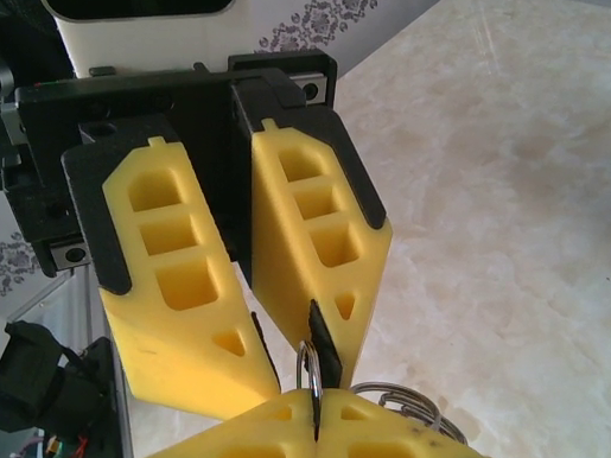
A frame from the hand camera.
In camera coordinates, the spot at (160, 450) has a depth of 45.0 cm.
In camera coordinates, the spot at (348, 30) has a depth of 74.5 cm.
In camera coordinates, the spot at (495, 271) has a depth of 39.4 cm.
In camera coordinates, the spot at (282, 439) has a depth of 7.0 cm.
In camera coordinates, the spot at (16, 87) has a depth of 18.6 cm.
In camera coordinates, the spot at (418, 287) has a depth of 42.2 cm.
